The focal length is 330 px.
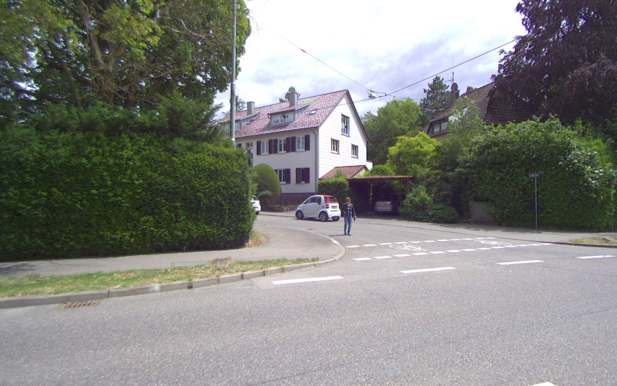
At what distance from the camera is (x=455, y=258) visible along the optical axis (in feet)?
29.1

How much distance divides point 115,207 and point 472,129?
20.1 metres

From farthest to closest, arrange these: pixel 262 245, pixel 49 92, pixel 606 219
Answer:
pixel 606 219 → pixel 49 92 → pixel 262 245

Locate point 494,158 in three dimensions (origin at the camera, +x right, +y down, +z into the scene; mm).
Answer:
(10460, -1845, 18430)

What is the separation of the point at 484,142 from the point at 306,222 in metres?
11.2

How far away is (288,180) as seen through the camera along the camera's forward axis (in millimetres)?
31178

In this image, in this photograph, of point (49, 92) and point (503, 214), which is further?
point (503, 214)

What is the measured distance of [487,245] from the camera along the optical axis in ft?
36.7

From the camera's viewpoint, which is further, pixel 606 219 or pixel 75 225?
pixel 606 219

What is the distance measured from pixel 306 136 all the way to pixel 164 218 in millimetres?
21732

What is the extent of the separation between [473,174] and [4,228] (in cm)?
2041

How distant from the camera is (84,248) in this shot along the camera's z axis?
884cm

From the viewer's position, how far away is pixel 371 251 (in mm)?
9872

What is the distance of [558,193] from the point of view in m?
16.8

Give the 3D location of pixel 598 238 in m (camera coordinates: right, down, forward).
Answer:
(11.07, 1.66, 12.40)

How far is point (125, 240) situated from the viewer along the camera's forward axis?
9.09 m

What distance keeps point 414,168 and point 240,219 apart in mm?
15013

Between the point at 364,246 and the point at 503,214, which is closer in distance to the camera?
the point at 364,246

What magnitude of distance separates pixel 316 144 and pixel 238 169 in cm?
1965

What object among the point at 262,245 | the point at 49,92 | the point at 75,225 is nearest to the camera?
the point at 75,225

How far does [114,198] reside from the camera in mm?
8961

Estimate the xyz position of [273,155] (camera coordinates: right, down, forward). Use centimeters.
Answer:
(-345, -348, 3233)

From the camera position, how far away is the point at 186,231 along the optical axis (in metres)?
9.62
